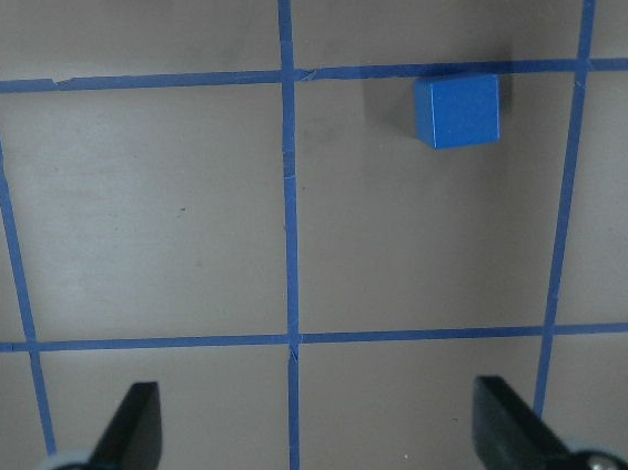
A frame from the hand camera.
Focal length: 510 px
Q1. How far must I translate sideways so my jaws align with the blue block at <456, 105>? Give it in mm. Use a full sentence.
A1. To line the gripper up with the blue block at <456, 105>, it needs to move 119 millimetres right.

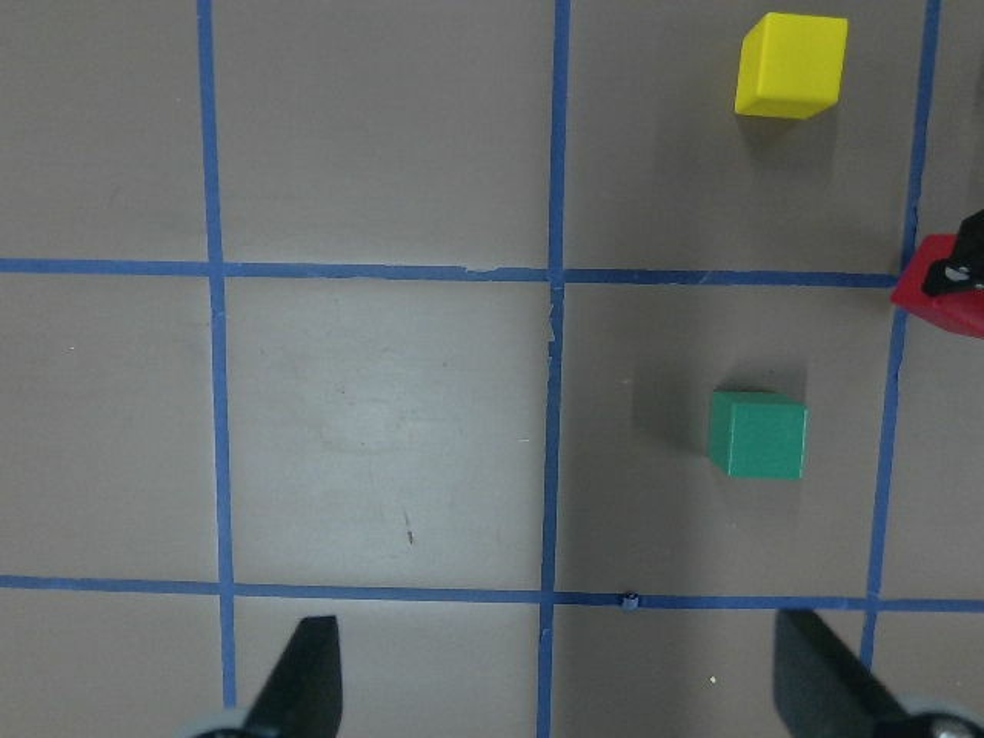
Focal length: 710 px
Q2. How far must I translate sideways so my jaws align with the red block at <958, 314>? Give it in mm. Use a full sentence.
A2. To line the gripper up with the red block at <958, 314>, it needs to move 263 millimetres right.

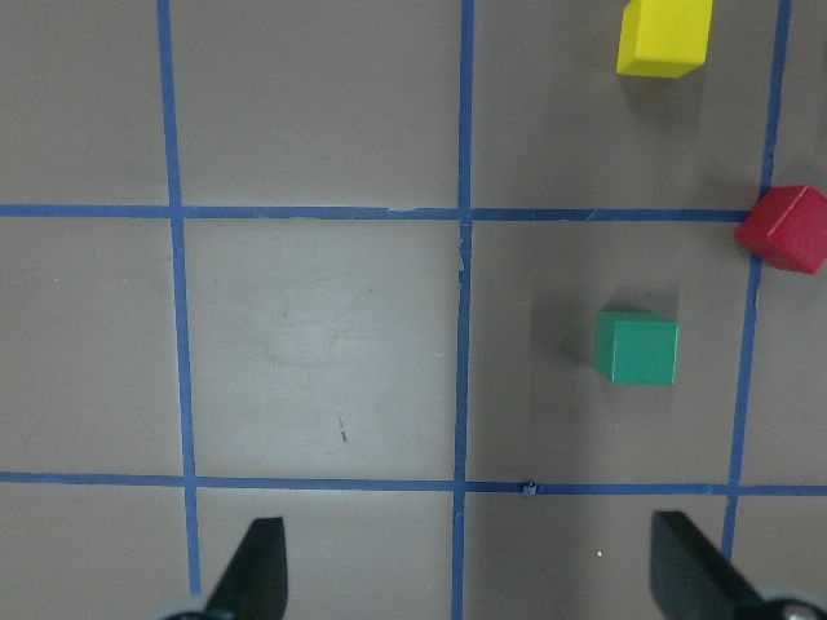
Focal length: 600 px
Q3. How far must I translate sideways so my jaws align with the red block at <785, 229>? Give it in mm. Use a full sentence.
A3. To line the gripper up with the red block at <785, 229>, it needs to move 260 millimetres right.

